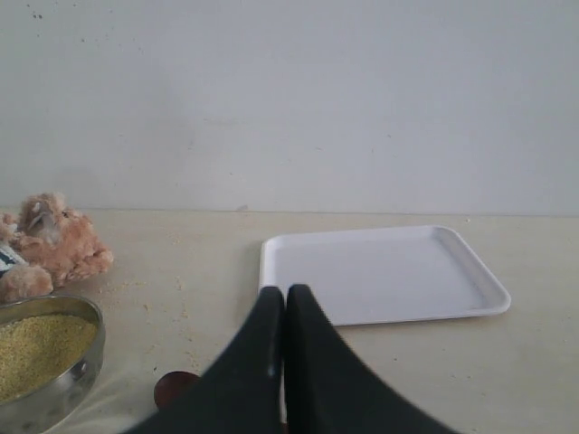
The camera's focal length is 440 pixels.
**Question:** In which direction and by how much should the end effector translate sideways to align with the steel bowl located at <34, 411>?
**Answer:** Left by 177 mm

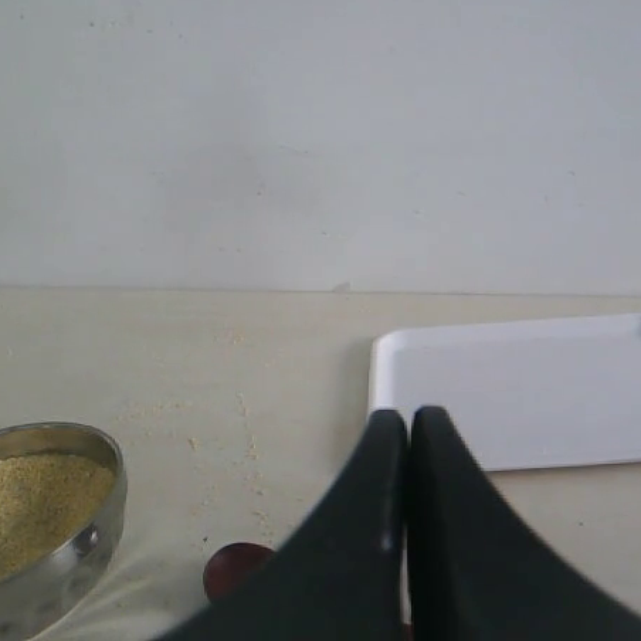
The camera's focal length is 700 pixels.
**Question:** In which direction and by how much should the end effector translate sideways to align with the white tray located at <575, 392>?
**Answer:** Right by 128 mm

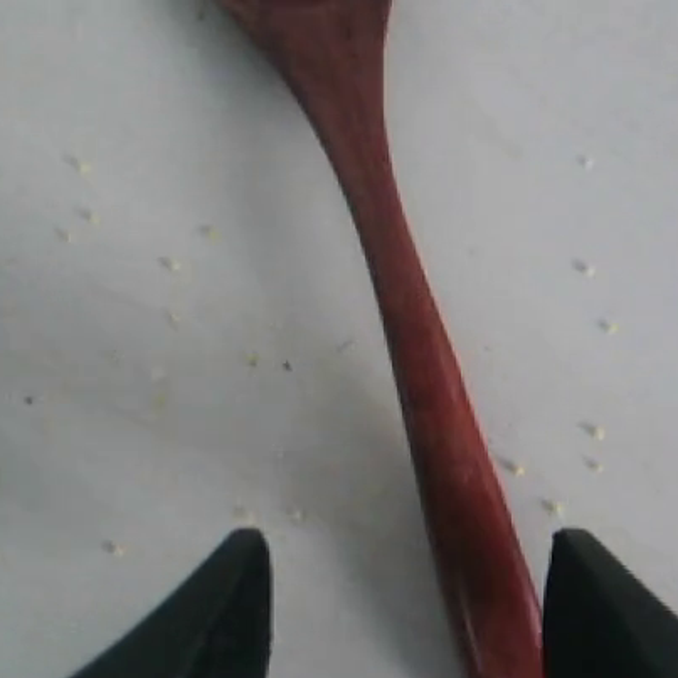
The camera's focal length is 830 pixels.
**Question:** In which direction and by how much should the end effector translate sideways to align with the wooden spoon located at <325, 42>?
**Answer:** Left by 15 mm

